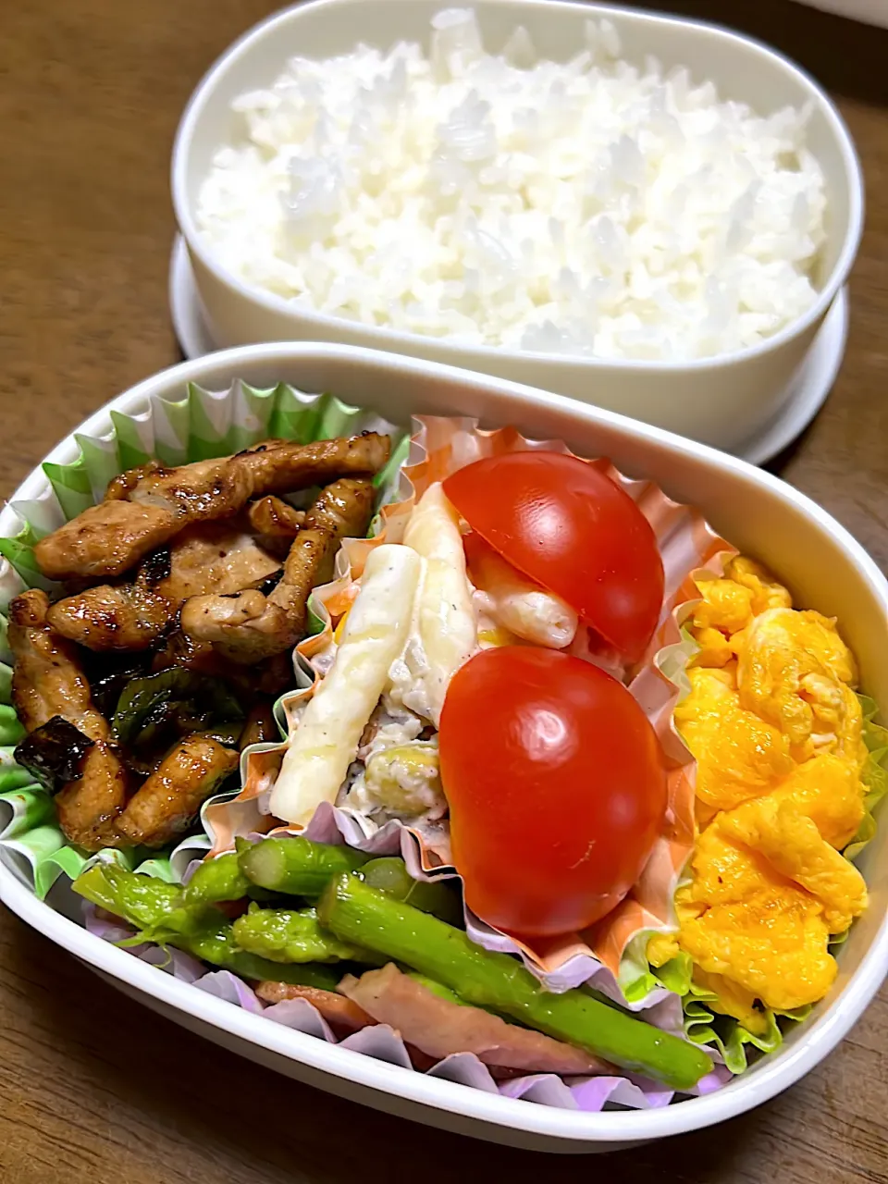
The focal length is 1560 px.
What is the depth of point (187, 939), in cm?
21.5
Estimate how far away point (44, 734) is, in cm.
21.8
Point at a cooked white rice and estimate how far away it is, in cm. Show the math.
Position in the image: (520, 198)
Opposite edges: (212, 169), (823, 227)
Size in the image = √((823 - 212)² + (227 - 169)²) = 614 px
Physical size ≈ 11.1 cm
Distance from the camera = focal length × physical size / size in the image = 1560 × 11.1 / 614 = 28.2 cm
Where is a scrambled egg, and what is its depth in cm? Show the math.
Position in the image: (769, 798)
Opposite edges: (761, 1029), (769, 574)
Size in the image = √((769 - 761)² + (1029 - 574)²) = 455 px
Physical size ≈ 6.4 cm
Distance from the camera = focal length × physical size / size in the image = 1560 × 6.4 / 455 = 21.9 cm
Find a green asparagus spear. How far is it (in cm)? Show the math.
Position in the image: (503, 981)
Opposite edges: (322, 896), (698, 1078)
Size in the image = √((698 - 322)² + (1078 - 896)²) = 418 px
Physical size ≈ 5.5 cm
Distance from the camera = focal length × physical size / size in the image = 1560 × 5.5 / 418 = 20.5 cm
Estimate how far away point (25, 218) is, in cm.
30.5
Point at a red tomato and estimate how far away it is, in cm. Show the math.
Position in the image: (548, 787)
Opposite edges: (529, 647), (565, 932)
Size in the image = √((565 - 529)² + (932 - 647)²) = 287 px
Physical size ≈ 3.8 cm
Distance from the camera = focal length × physical size / size in the image = 1560 × 3.8 / 287 = 20.7 cm
